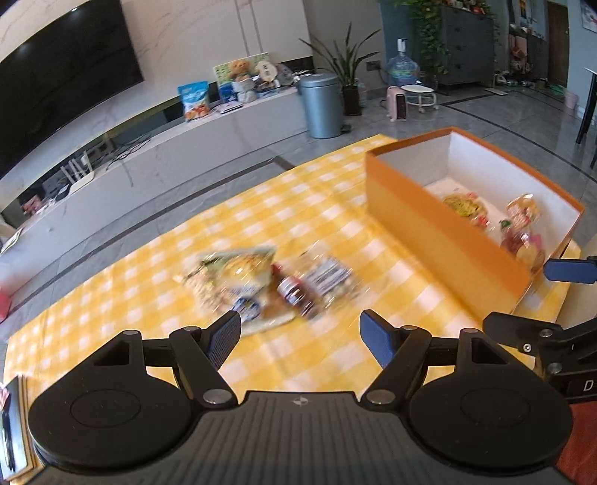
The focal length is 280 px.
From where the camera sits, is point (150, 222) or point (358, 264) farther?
point (150, 222)

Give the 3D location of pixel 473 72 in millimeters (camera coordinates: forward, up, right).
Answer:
(2110, 1924, 1878)

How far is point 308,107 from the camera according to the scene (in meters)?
1.56

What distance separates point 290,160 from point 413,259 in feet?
4.16

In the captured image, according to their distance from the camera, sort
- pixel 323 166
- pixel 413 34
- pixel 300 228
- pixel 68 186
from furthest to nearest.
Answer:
pixel 413 34, pixel 68 186, pixel 323 166, pixel 300 228

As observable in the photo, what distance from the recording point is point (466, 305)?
0.30 meters

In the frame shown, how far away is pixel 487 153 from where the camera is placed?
38.0cm

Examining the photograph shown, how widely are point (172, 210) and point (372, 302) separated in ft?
4.33

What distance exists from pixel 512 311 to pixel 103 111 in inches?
77.30

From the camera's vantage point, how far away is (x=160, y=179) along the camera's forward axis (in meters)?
1.47

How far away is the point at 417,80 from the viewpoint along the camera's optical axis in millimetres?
1868

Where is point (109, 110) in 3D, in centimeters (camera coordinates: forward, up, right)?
(125.1, 85.6, -115.9)

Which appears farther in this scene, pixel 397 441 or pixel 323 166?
pixel 323 166

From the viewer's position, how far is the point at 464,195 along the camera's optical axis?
1.356ft

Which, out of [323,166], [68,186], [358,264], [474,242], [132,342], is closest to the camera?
[132,342]

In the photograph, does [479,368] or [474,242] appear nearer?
[479,368]

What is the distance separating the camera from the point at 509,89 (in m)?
2.39

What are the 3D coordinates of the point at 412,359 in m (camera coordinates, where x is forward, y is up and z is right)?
(0.077, -0.033, 0.035)

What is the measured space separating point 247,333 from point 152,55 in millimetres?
1734

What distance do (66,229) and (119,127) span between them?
0.71 meters

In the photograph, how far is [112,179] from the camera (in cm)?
130.3

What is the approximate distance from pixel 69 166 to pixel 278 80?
1490 mm

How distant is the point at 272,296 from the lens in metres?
0.35
